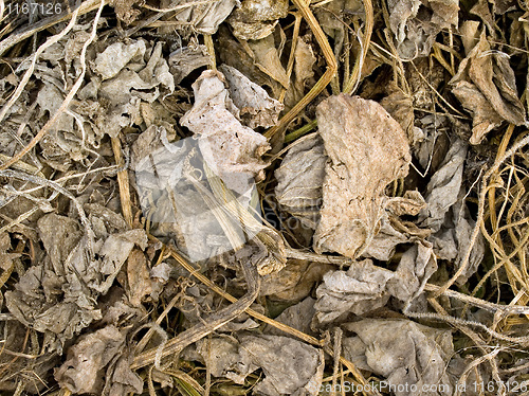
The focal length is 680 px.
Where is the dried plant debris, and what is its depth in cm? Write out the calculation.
Position in the image: (357, 171)
Endpoints: (346, 255), (365, 101)
Size in the image = sqrt((365 - 346)**2 + (255 - 101)**2) = 155 px
True size ~ 8.0 cm
Distance from the camera = focal length * true size / size in the image = 680 * 8.0 / 155 = 35.1 cm
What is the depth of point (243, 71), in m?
0.361
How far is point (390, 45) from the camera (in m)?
0.356
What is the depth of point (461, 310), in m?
0.382
